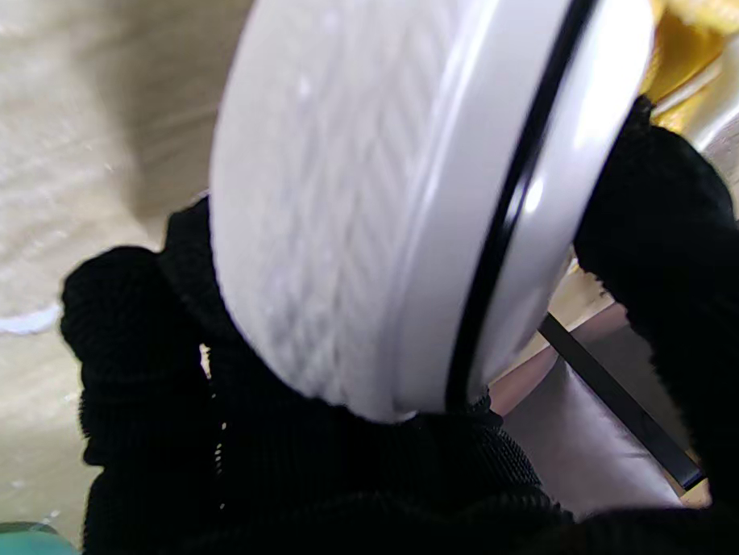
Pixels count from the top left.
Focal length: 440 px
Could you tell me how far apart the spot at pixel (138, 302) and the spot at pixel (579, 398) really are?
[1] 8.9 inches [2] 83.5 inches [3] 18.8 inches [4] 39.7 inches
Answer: 3
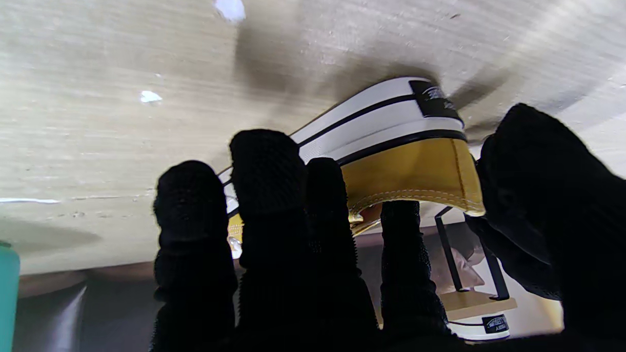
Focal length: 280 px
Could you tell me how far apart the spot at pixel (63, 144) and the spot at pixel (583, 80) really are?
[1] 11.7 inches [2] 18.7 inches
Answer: 1
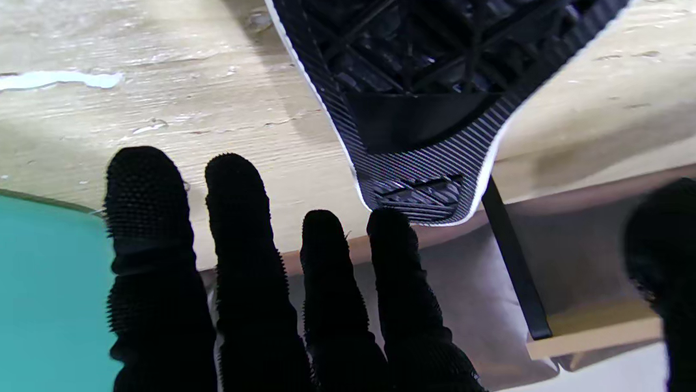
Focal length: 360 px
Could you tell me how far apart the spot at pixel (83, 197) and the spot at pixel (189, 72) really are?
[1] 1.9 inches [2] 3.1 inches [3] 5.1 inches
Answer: 3
